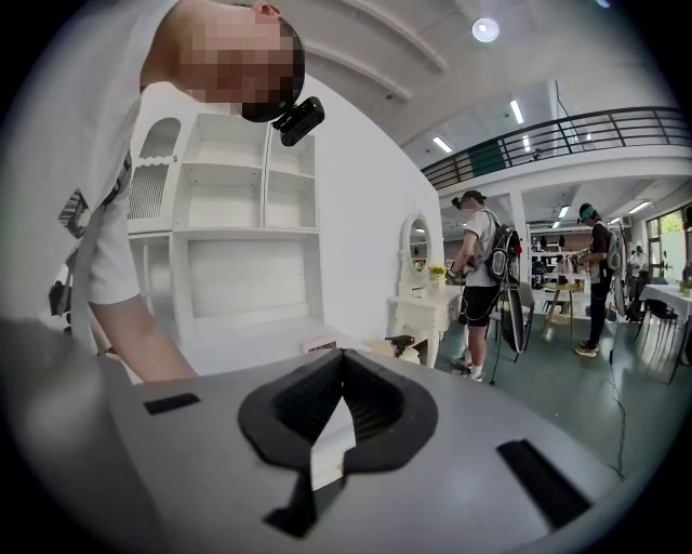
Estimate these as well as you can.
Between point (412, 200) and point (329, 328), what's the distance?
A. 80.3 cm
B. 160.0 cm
B. 160.0 cm
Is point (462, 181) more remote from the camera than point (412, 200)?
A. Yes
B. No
A. Yes
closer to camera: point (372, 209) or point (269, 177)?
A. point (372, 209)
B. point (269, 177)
B. point (269, 177)
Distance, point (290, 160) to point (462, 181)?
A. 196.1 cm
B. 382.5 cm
B. 382.5 cm
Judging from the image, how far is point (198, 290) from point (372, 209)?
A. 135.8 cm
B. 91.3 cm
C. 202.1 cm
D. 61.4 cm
A. 135.8 cm
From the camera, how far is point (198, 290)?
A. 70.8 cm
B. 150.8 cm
A. 70.8 cm
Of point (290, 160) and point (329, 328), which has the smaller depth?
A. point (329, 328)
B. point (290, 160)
A. point (329, 328)
